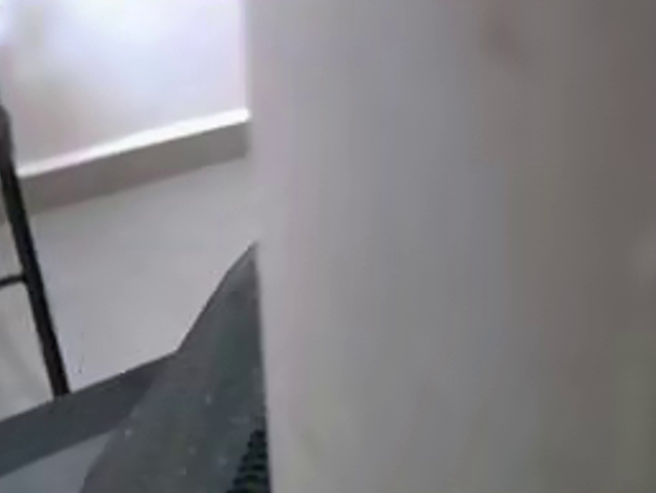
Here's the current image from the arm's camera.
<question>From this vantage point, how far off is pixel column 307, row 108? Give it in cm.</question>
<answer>5.6 cm</answer>
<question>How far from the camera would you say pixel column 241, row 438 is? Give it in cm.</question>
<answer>7.5 cm</answer>
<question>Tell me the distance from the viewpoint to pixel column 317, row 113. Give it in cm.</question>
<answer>5.6 cm</answer>
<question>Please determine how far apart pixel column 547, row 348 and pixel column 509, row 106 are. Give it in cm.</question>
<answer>1.4 cm</answer>
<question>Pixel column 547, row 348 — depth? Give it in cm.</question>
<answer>5.6 cm</answer>
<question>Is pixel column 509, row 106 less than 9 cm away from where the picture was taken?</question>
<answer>Yes</answer>
